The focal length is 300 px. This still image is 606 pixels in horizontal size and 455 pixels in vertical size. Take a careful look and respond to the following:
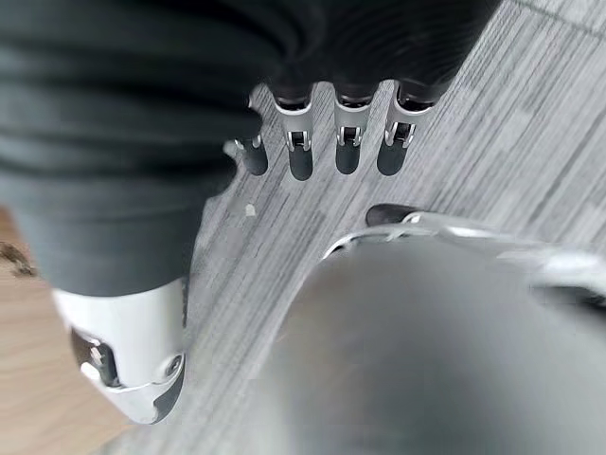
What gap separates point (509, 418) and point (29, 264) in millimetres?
861

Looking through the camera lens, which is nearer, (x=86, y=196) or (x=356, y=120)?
(x=86, y=196)

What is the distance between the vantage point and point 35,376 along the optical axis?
1.711 ft

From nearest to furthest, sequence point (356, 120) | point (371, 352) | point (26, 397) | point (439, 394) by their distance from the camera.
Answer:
point (439, 394), point (371, 352), point (356, 120), point (26, 397)

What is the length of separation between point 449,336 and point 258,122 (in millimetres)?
118

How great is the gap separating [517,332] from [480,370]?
3.0cm

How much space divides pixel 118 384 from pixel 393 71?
0.111 m

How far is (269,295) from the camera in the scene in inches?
26.55

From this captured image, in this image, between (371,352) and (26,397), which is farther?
(26,397)

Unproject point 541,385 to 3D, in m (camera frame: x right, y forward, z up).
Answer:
(0.092, 0.108, -0.052)

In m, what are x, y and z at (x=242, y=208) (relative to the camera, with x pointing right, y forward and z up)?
(-0.102, 0.683, 0.077)

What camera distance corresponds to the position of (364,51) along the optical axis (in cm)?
6.5

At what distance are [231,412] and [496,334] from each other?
72.0cm

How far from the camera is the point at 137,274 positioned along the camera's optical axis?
0.201ft

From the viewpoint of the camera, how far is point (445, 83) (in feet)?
0.340

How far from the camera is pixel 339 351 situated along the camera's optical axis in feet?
0.448

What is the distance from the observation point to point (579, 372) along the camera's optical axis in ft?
0.370

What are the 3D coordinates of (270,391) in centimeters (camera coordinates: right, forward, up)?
(-0.8, 14.5, -7.3)

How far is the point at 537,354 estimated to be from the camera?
0.388 ft

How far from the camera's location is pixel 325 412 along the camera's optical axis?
116 millimetres

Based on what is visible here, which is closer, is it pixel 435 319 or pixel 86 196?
pixel 86 196

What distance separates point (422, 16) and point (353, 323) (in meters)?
0.124

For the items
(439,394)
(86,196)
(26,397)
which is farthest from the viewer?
(26,397)
